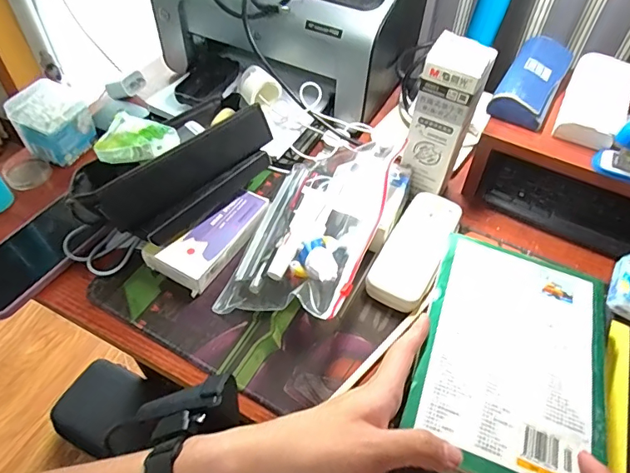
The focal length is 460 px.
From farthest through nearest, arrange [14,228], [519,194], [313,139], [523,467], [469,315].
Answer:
[313,139]
[519,194]
[14,228]
[469,315]
[523,467]

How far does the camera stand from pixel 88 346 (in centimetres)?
120.0

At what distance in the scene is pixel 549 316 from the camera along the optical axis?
16.10 inches

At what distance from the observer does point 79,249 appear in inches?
19.74

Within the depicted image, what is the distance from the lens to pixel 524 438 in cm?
34.2

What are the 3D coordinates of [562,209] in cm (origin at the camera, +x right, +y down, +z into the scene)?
(29.7, -3.3, 55.6)

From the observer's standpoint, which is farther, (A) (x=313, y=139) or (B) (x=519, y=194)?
(A) (x=313, y=139)

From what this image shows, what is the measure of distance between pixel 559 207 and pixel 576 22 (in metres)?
0.271

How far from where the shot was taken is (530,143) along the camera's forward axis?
511mm

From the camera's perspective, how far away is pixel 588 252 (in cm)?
53.7

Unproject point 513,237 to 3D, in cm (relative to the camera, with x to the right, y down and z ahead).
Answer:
(23.7, 0.1, 55.3)

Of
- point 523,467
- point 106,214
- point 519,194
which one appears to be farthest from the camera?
point 519,194

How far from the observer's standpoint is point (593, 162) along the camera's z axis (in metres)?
0.492

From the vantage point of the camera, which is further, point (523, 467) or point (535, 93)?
point (535, 93)

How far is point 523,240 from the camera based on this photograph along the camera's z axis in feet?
1.808

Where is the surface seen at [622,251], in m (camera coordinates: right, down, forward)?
(0.345, 0.016, 0.522)

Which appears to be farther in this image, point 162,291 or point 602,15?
point 602,15

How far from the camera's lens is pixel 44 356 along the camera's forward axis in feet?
3.961

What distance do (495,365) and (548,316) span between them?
0.249ft

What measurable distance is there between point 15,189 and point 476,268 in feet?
1.804

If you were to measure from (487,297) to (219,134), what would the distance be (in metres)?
0.317

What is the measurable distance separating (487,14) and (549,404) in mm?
488

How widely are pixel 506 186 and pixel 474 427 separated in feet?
1.089
